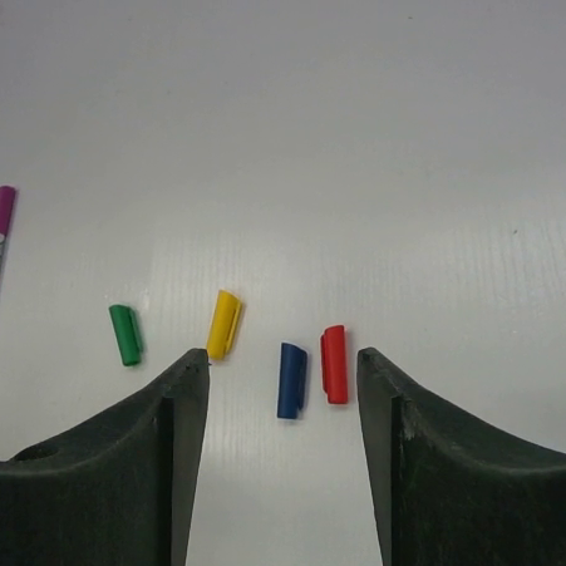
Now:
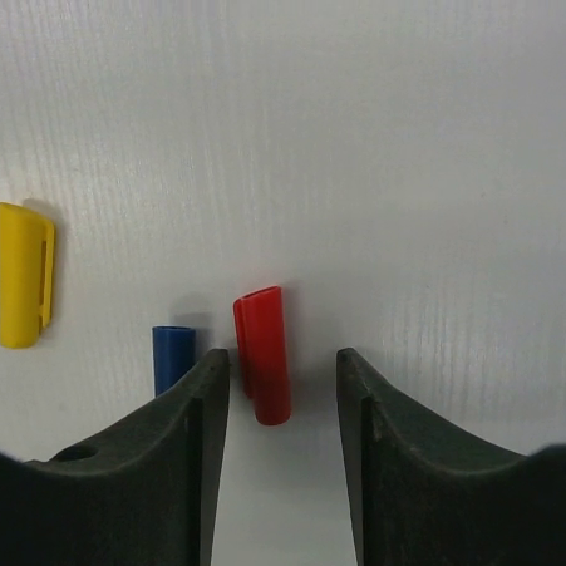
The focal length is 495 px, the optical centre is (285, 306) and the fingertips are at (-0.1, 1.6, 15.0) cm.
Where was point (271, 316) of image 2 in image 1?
[338, 340]
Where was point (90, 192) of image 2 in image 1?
[260, 289]
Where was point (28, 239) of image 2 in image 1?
[228, 307]
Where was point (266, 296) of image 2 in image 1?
[336, 330]
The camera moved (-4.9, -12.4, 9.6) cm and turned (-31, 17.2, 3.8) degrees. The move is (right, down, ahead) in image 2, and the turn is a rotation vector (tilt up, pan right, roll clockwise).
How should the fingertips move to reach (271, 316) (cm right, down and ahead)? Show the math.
In image 1: (338, 340)
Lens distortion: small
Without the rotation = (338, 340) rotated by (31, -17.2, -3.8) degrees = (174, 50)
Shift in y = 50 − 316 = -266 px
Pixels from centre = 50 − 306 = -256 px
Depth = (focal length × move down − pixels from centre × move ahead) / shift = (495 × (-12.4) − (-256) × 9.6) / (-266) = (-6138 − (-2457.6)) / (-266) = -3680.4 / (-266) = 13.8 cm
Right of the camera = (x − centre x) × depth / focal length = (271 − 285) × 13.8 / 495 = -0.4 cm
Down from the camera = (y − centre y) × depth / focal length = (316 − 306) × 13.8 / 495 = 0.3 cm
Offset = (right, down, depth) − fingertips = (-0.4, 0.3, 13.8) − (-0.1, 1.6, 15.0) = (-0.3, -1.3, -1.2) cm
If I closed now, would that point be between the fingertips? maybe
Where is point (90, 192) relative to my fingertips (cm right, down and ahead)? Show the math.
In image 1: (260, 289)
Lens distortion: small
Without the rotation = (260, 289) rotated by (31, -17.2, -3.8) degrees = (66, -22)
Shift in y = -22 − 192 = -214 px
Pixels from centre = -22 − 306 = -328 px
Depth = (focal length × move down − pixels from centre × move ahead) / shift = (495 × (-12.4) − (-328) × 9.6) / (-214) = (-6138 − (-3148.8)) / (-214) = -2989.2 / (-214) = 14.0 cm
Right of the camera = (x − centre x) × depth / focal length = (90 − 285) × 14.0 / 495 = -5.5 cm
Down from the camera = (y − centre y) × depth / focal length = (192 − 306) × 14.0 / 495 = -3.2 cm
Offset = (right, down, depth) − fingertips = (-5.5, -3.2, 14.0) − (-0.1, 1.6, 15.0) = (-5.4, -4.8, -1.0) cm
If I closed now, would that point be between the fingertips? no
